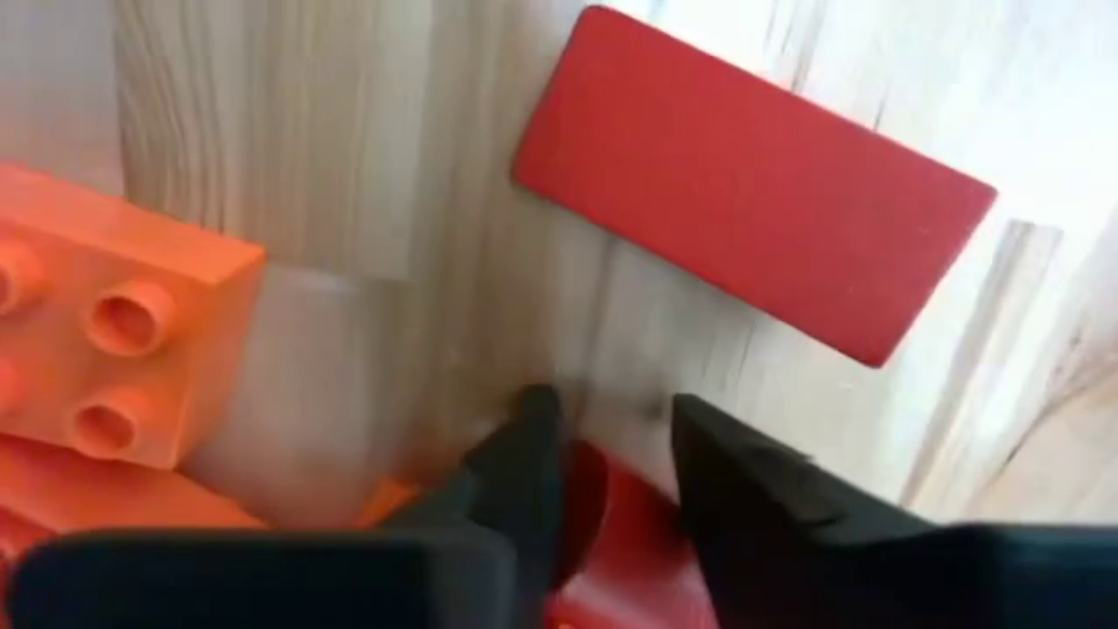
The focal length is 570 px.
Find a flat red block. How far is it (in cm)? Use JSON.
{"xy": [753, 180], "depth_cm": 8.0}
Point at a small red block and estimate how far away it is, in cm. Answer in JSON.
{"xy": [601, 523], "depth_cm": 8.6}
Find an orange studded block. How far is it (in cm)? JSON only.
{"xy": [105, 324], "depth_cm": 7.1}
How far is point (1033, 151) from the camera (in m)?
0.102
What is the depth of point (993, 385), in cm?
12.2
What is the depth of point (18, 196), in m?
0.069
